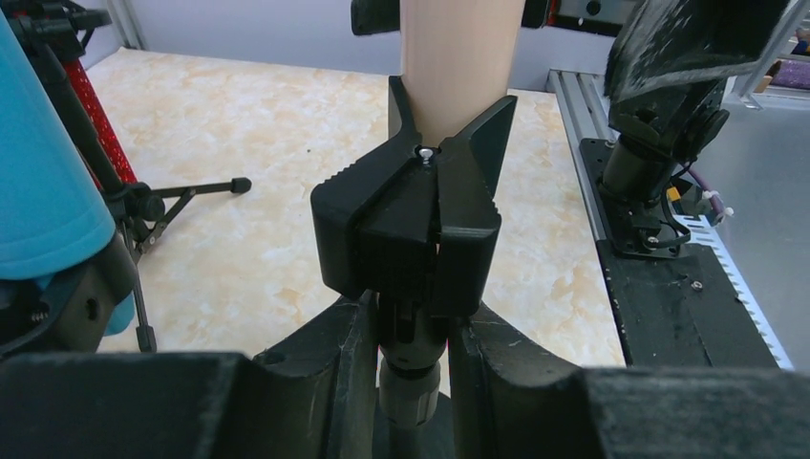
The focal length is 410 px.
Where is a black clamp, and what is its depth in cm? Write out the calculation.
Location: (406, 217)
Edge pixels: (326, 181), (496, 210)
Apparent size = sqrt((496 - 326)^2 + (210 - 181)^2) = 172 px
Physical size: about 3.6 cm
Distance = focal length * physical size / apparent size = 410 * 3.6 / 172 = 8.6 cm
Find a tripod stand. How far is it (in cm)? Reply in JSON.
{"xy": [49, 23], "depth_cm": 24.6}
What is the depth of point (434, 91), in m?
0.113
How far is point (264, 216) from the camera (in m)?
0.412
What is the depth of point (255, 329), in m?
0.324
